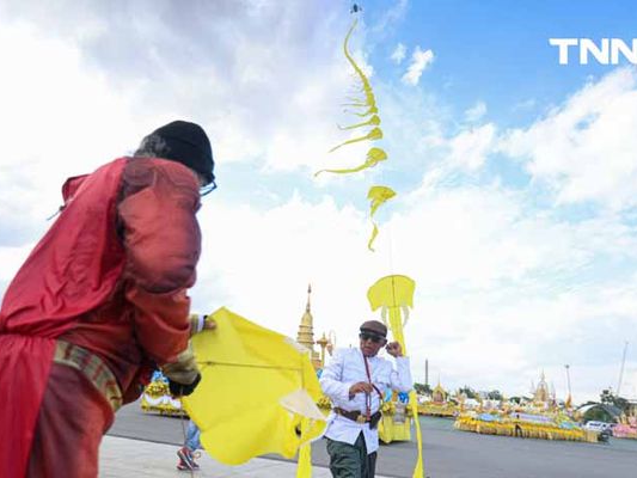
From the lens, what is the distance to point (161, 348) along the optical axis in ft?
4.99

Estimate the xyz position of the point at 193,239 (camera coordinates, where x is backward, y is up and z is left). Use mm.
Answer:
(-1469, -2, 336)

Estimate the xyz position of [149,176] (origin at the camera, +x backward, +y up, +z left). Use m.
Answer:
(-1.55, 0.18, 0.48)

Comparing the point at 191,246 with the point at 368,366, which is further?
the point at 368,366

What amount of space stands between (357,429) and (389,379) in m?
0.61

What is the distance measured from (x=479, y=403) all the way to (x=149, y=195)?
3528cm

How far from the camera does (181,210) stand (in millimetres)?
1495

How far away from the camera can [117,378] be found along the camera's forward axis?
1555 mm

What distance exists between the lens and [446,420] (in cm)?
4551

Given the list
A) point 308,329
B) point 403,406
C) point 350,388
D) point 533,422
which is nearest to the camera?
point 350,388

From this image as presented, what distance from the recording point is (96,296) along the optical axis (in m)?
1.49

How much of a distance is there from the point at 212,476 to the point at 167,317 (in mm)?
6613

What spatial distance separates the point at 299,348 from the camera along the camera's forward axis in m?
3.02

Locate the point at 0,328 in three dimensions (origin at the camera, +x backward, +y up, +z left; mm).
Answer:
(-1491, -242, 863)

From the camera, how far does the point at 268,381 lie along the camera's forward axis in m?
2.86

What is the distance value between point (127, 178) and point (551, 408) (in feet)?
139

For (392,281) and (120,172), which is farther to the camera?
(392,281)

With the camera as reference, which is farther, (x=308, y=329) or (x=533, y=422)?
(x=308, y=329)

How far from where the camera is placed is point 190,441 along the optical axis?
26.0ft

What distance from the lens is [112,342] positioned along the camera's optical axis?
1.52 metres

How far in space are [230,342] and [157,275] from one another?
1416 millimetres

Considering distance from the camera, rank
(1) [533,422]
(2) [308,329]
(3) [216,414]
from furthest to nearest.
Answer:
(2) [308,329] → (1) [533,422] → (3) [216,414]

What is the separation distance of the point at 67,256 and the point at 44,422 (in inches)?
17.5
